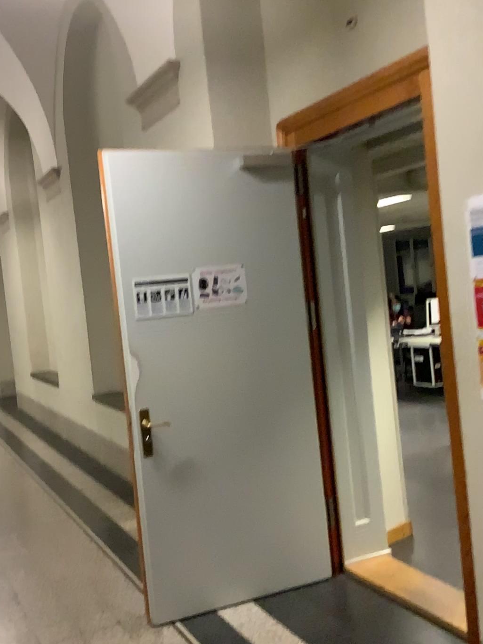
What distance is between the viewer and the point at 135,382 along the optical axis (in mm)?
3655

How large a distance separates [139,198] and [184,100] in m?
1.00

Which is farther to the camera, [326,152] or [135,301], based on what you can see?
[326,152]

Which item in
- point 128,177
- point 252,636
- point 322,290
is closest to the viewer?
point 252,636

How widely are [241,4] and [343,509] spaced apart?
9.64 ft

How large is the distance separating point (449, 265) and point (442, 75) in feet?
2.13

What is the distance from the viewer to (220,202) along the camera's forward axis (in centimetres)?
383

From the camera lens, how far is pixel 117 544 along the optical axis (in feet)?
15.5

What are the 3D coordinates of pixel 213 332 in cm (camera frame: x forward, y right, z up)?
(383, -14, -5)

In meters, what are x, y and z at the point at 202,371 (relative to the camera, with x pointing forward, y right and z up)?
(3.81, -0.20, -0.25)

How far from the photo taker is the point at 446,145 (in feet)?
8.37

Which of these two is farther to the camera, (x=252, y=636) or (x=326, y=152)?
(x=326, y=152)

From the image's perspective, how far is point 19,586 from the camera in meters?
4.27

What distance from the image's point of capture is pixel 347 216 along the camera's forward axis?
4378 millimetres

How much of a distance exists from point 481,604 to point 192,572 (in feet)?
5.19

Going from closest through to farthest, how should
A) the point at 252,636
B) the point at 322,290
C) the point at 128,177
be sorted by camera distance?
the point at 252,636, the point at 128,177, the point at 322,290

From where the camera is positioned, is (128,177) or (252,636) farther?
(128,177)

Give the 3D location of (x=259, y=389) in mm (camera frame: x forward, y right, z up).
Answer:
(3931, 93, -352)

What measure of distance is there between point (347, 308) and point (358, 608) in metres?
1.56

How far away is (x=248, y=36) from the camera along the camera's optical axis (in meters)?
4.35

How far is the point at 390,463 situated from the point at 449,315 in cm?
194

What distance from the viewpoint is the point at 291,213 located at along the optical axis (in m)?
4.02

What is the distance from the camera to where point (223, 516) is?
387 centimetres
